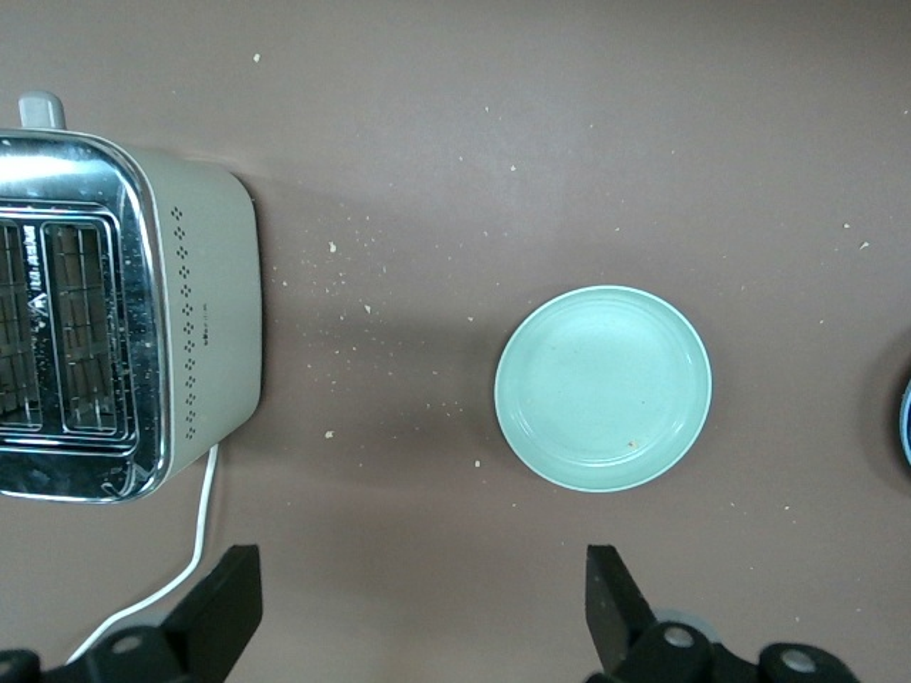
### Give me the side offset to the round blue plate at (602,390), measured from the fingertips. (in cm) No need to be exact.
right by 15 cm

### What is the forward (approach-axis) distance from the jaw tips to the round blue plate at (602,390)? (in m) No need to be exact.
0.37 m

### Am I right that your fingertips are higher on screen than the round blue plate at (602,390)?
no

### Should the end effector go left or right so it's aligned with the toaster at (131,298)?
left

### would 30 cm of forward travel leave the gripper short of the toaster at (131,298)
no

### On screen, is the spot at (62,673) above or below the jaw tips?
below

